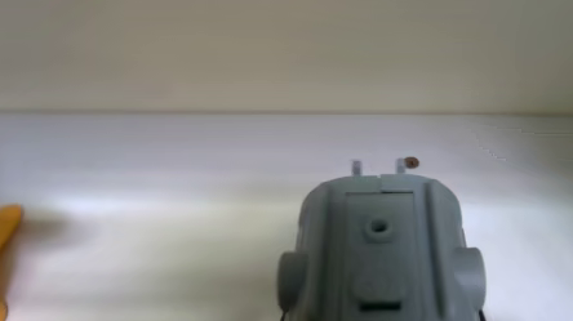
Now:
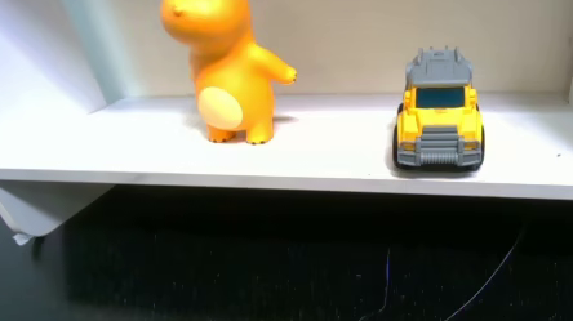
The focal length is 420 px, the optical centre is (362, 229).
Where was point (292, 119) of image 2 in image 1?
[65, 227]
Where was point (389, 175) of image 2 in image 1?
out of view
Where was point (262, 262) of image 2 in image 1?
out of view
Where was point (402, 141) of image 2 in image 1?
out of view
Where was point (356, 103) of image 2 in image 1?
[209, 158]
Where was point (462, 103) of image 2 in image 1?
out of view
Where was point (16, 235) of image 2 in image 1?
out of view
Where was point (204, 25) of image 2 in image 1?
out of view
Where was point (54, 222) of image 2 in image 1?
out of view
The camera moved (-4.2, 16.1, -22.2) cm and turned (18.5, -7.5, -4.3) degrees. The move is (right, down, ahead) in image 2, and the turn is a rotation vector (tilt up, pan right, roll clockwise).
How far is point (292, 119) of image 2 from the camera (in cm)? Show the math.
Match in image 1: (65, 227)
Lens distortion: small
Without the rotation = (65, 227) rotated by (-18.5, 7.5, 4.3) degrees = (127, 342)
Disparity in y = 342 − 119 = 223 px
Pixels from centre = 342 − 229 = 113 px
Depth = (focal length × move down − pixels from centre × move ahead) / disparity = (420 × 16.1 − 113 × (-22.2)) / 223 = (6762 − (-2508.6)) / 223 = 9270.6 / 223 = 41.6 cm
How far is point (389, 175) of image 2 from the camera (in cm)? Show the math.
Match in image 1: out of view, so can't triangulate
Depth ≈ 30.0 cm
